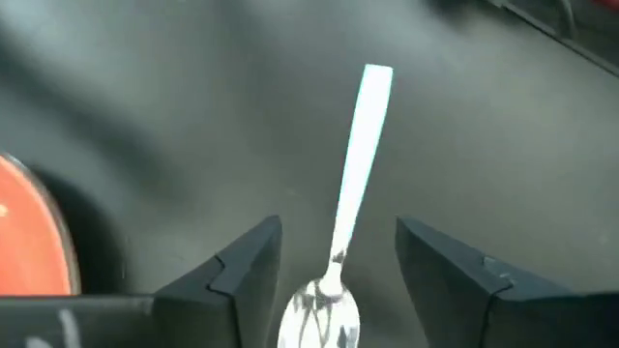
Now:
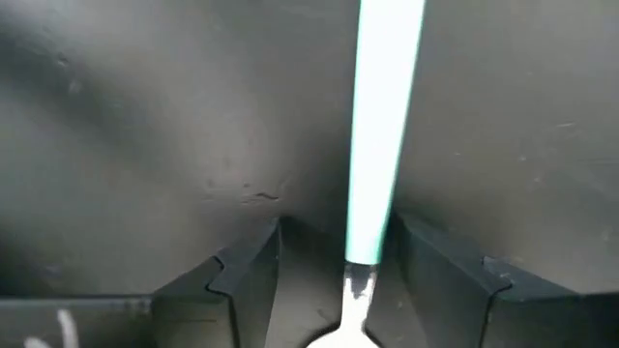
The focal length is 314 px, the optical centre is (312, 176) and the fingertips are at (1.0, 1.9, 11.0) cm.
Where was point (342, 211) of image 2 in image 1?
[335, 206]
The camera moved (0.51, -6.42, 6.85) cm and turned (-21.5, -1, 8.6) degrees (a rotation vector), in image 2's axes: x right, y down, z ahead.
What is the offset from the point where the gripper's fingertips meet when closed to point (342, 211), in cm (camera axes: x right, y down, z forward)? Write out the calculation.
Same point in image 1: (335, 206)
Lens distortion: small
Corrected for the turn = (335, 206) rotated by (21.5, 1, -8.6) degrees = (337, 82)
Parallax in y = 82 - 211 = -129 px
Pixels from centre = 82 - 176 = -94 px
Depth = (focal length · move down - pixels from centre · move ahead) / parallax = (314 · (-6.42) - (-94) · 6.85) / (-129) = (-2015.88 - (-643.9)) / (-129) = -1371.98 / (-129) = 10.6 cm
Right of the camera = (x - centre x) · depth / focal length = (342 - 312) · 10.6 / 314 = 1.0 cm
Down from the camera = (y - centre y) · depth / focal length = (211 - 176) · 10.6 / 314 = 1.2 cm
Offset = (right, down, depth) - fingertips = (1.0, 1.2, 10.6) - (1.0, 1.9, 11.0) = (0.0, -0.7, -0.4) cm
Between the fingers? yes
